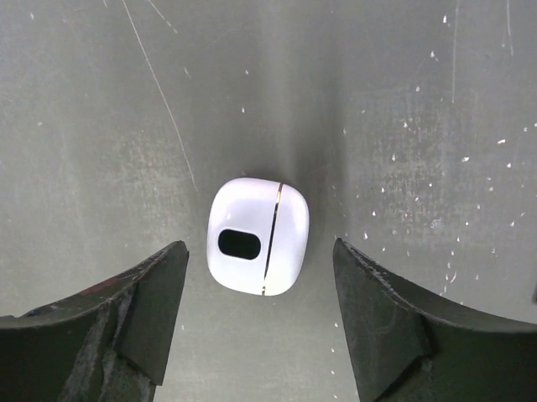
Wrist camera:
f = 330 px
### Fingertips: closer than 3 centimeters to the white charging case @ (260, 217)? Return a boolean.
true

